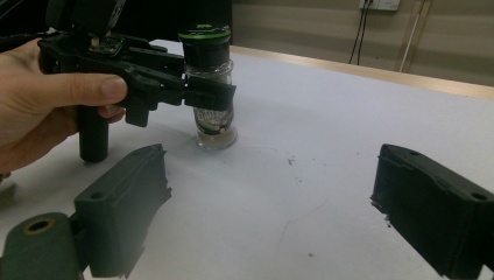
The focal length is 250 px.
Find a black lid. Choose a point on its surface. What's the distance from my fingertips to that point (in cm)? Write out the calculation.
Where the fingertips would meet: pixel (266, 154), depth ≈ 11.2 cm
Black lid: pixel (204, 37), depth ≈ 18.7 cm
Forward = object depth - fingertip depth = 18.7 - 11.2 = 7.5 cm
Right of the fingertips ≈ -4.0 cm
Down from the fingertips ≈ -8.2 cm
Distance = √(forward² + right² + down²) = √(7.5² + (-4.0)² + (-8.2)²) = 11.8 cm
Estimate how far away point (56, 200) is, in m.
0.20
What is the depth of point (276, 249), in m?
0.16
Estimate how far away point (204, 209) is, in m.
0.19
